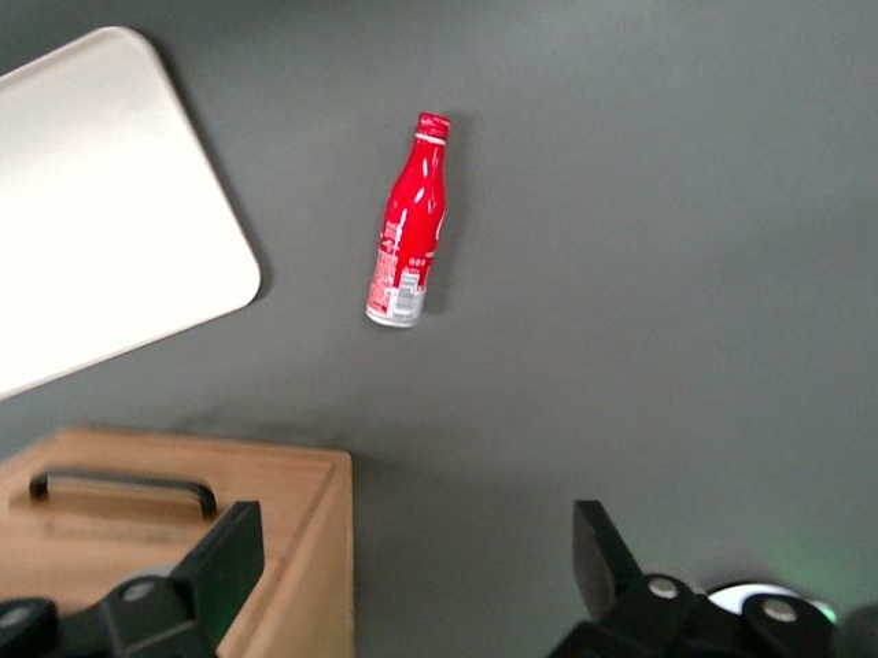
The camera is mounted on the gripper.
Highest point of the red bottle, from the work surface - 5 centimetres
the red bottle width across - 5 centimetres
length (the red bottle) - 19 centimetres
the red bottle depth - 45 centimetres
